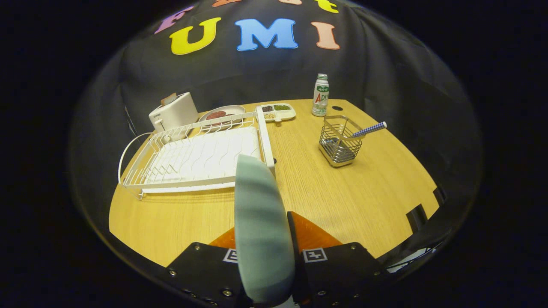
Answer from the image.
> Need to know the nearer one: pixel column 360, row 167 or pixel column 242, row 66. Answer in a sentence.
Pixel column 360, row 167 is the nearer one.
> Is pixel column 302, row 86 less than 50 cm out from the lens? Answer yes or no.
no
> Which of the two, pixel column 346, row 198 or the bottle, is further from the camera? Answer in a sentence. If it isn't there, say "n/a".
The bottle is the farther one.
